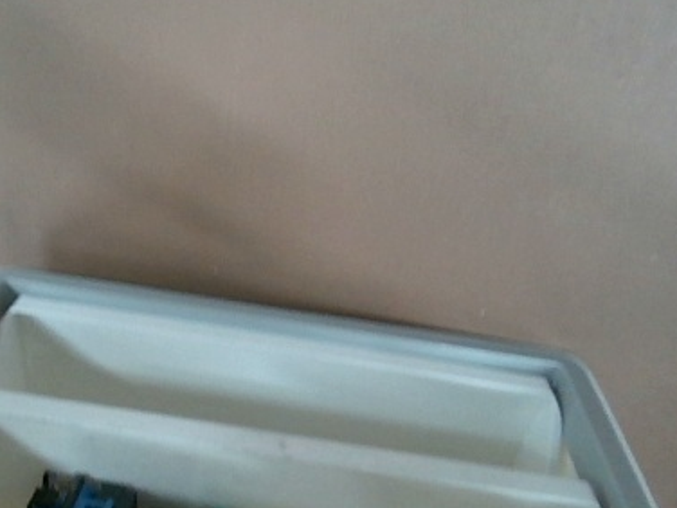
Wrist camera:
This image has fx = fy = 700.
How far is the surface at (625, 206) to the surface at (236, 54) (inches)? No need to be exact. 7 inches.
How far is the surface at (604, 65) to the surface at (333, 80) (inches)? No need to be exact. 4 inches.
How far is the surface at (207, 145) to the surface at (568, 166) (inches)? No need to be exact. 6 inches.
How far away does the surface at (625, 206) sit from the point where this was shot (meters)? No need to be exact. 0.30 meters.
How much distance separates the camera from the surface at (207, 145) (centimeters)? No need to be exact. 30 centimeters.
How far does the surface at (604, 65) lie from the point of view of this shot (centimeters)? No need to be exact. 28 centimeters.
